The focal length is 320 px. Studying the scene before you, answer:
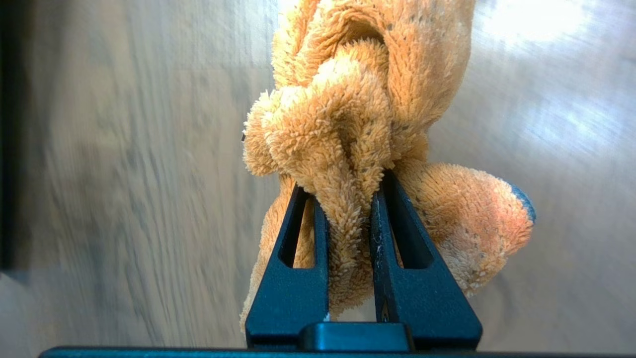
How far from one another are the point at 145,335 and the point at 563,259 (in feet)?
1.650

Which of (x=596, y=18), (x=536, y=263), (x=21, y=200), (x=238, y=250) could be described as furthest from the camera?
(x=21, y=200)

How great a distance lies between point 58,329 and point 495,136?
69.7 centimetres

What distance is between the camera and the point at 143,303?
0.432 metres

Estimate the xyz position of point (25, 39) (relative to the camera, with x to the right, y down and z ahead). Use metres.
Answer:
(-0.380, -0.181, 0.407)

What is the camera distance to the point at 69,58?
1.265 feet

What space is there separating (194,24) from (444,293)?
0.338 m

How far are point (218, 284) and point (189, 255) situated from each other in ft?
0.164

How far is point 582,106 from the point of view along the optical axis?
218 mm

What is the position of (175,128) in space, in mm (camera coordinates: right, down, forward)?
(-159, -56, 348)

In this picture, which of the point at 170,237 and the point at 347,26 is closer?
the point at 347,26

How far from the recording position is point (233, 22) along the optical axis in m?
0.299

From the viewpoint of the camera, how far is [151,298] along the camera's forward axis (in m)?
0.422

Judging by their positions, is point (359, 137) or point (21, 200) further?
point (21, 200)

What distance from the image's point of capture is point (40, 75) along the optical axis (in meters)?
0.410

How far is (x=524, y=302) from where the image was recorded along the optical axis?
25.6cm

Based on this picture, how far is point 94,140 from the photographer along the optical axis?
0.400 m

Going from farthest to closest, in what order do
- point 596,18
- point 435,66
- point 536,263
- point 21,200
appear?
point 21,200 > point 536,263 > point 596,18 > point 435,66

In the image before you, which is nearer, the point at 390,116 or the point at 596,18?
the point at 390,116

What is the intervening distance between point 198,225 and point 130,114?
0.499 ft

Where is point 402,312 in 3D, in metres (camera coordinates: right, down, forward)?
(0.018, 0.029, 0.069)

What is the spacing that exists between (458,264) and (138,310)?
47.1 cm

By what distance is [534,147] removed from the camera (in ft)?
0.764
